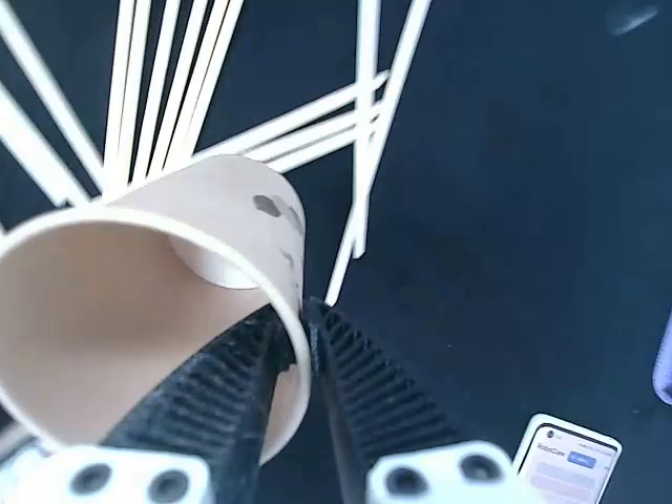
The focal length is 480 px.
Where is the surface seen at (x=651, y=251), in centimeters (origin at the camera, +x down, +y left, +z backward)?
(0.3, -21.5, -31.9)

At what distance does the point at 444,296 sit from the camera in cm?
29.0

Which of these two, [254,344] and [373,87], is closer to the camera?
[254,344]

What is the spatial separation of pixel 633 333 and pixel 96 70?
0.365m

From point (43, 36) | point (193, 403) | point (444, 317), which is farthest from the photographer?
point (444, 317)

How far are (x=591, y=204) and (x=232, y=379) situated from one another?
0.282 metres

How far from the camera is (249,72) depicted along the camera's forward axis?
250 mm

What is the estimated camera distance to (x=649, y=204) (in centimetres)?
31.4

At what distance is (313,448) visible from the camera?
0.286 metres

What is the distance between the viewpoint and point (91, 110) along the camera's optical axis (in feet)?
0.779

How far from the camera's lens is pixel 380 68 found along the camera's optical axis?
26.4 centimetres

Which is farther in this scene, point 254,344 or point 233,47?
point 233,47

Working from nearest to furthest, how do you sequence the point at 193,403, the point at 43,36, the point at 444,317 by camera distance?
the point at 193,403 < the point at 43,36 < the point at 444,317

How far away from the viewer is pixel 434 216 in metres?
0.282

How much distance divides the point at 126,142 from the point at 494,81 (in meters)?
0.206

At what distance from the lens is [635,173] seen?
0.308 m

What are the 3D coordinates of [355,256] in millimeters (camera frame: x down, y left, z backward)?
(6, -14, -276)

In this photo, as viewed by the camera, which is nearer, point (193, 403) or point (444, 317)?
point (193, 403)

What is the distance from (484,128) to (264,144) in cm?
13.0

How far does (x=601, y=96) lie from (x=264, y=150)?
211 mm

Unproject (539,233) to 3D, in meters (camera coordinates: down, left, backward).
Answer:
(-0.008, -0.131, -0.299)

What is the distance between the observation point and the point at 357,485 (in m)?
0.084

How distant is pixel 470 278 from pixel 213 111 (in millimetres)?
178
